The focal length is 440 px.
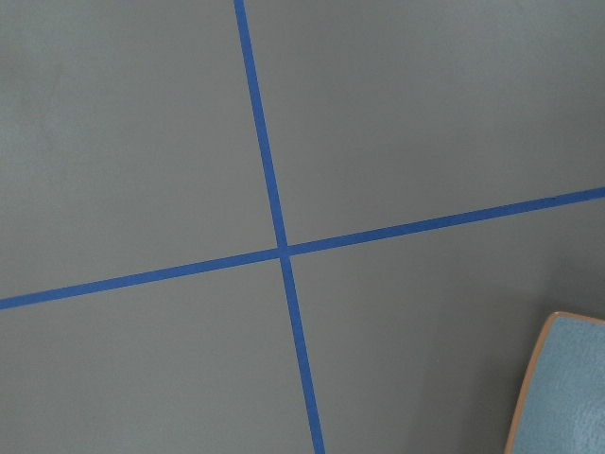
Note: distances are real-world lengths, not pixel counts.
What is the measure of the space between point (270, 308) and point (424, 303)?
15.0cm

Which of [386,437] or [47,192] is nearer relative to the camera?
[386,437]

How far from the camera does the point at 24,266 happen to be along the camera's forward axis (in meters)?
0.439

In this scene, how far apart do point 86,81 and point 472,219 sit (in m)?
0.416

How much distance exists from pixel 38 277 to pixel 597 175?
1.853ft

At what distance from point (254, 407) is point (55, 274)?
237 mm

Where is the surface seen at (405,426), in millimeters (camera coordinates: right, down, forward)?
(97, 187, 417)

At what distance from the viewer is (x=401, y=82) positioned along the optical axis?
444 mm

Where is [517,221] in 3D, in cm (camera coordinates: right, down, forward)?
(21.1, -0.7, 43.0)

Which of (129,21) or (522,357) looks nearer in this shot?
(522,357)

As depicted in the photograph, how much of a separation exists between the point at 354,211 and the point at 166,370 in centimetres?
24.0

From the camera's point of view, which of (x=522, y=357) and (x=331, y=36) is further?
(x=331, y=36)

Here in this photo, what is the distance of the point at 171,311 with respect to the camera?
432mm

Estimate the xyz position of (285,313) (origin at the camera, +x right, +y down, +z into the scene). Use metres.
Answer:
(-0.017, 0.083, 0.428)

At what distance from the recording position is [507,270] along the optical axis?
0.426m

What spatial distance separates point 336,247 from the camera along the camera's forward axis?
1.418 feet

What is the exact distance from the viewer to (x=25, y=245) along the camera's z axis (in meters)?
0.441

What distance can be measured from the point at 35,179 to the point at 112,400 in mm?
235

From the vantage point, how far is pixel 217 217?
0.438 m

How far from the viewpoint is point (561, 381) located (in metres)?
0.373

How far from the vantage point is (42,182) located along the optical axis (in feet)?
1.462
